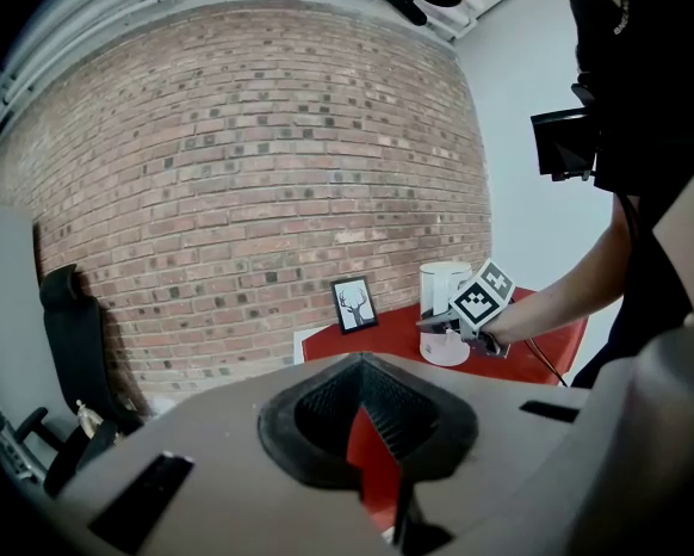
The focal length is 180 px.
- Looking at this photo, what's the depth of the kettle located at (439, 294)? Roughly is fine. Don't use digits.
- Thirty-four centimetres.
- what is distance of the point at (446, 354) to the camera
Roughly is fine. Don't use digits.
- Forty-one centimetres.
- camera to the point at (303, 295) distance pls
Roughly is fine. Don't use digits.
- Sixty-eight centimetres.
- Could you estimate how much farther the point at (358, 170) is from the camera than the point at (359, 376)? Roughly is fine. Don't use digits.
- Fifty-four centimetres.
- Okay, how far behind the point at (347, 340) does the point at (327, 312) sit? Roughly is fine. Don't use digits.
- Eleven centimetres.
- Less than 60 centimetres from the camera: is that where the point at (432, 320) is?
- Yes.
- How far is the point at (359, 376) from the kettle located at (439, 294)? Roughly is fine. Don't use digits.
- Thirty centimetres.
